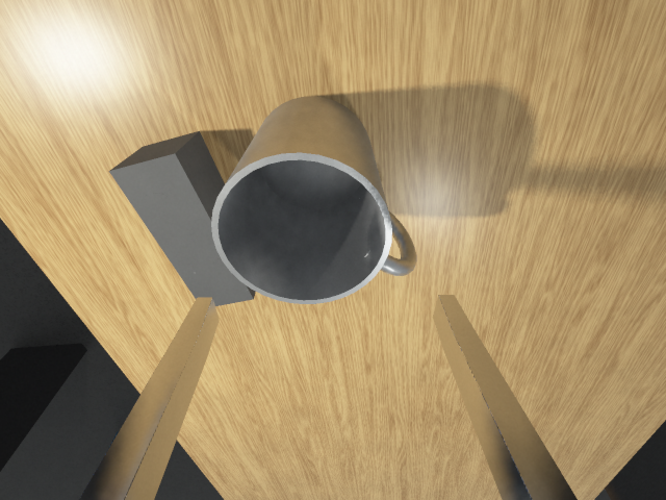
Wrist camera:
Work out how far the mug located at (308, 208) is from the spot at (37, 39).
A. 61 millimetres B. 192 millimetres C. 108 millimetres
B. 192 millimetres

If I'm looking through this camera, how far away is the block located at (182, 211)?
A. 413 millimetres B. 218 millimetres
B. 218 millimetres

Which is further into the scene, the spot at (562, 414) or the spot at (615, 180)?
A. the spot at (615, 180) B. the spot at (562, 414)
B. the spot at (562, 414)

How far would I have to move to get from the spot at (562, 414) to the block located at (182, 211) in a straight line?
A. 518 millimetres B. 1078 millimetres C. 249 millimetres
A. 518 millimetres

